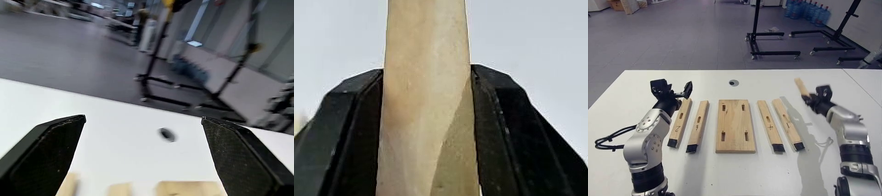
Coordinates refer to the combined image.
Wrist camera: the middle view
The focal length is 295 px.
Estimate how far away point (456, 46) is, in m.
0.101
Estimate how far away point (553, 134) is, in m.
0.067
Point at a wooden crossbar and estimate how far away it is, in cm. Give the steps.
Position in the image: (425, 7)
Opposite edges: (384, 58), (467, 53)
Size in pixels = sqrt((467 - 384)^2 + (58 - 53)^2) = 83 px
Real size ≈ 2.8 cm
Distance = focal length * real size / size in pixels = 295 * 2.8 / 83 = 10.0 cm
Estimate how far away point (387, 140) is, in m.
0.086
